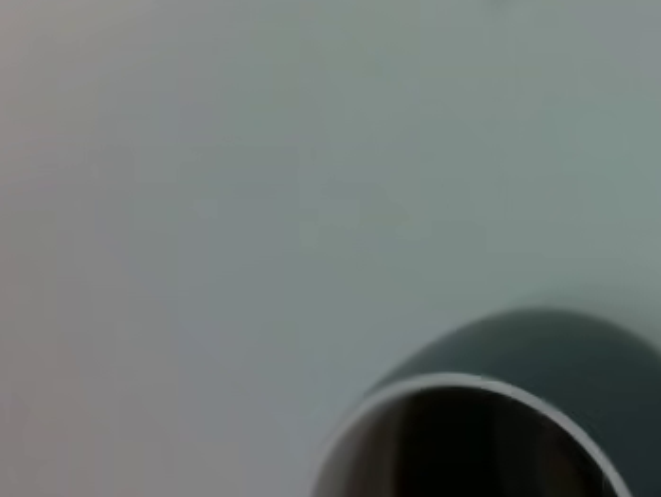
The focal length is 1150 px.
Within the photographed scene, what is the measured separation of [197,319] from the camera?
1.145 ft

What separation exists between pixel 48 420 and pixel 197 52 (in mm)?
131

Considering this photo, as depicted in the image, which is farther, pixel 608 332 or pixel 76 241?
pixel 76 241

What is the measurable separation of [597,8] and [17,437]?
0.773 feet

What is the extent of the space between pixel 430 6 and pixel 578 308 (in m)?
0.087

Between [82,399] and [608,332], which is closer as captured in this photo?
[608,332]

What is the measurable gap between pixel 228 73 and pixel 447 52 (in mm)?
71

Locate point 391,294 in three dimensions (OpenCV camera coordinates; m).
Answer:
(0.017, 0.013, 0.315)

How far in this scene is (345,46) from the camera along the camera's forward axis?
31.5 centimetres

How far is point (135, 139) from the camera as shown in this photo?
1.169 feet

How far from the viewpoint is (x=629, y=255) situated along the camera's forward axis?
0.281 m

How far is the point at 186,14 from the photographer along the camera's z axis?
340 millimetres

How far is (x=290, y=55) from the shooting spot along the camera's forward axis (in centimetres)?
32.4

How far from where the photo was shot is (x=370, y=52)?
312 mm

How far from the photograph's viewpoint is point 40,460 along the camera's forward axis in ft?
1.274

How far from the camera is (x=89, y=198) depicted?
0.366 meters

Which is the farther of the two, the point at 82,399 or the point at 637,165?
the point at 82,399

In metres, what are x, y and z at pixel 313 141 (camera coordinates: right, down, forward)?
(-0.005, -0.030, 0.325)

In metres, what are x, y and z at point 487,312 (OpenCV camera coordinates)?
(0.041, 0.017, 0.300)

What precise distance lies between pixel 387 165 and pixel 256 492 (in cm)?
10.6

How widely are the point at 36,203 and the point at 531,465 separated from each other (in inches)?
7.10
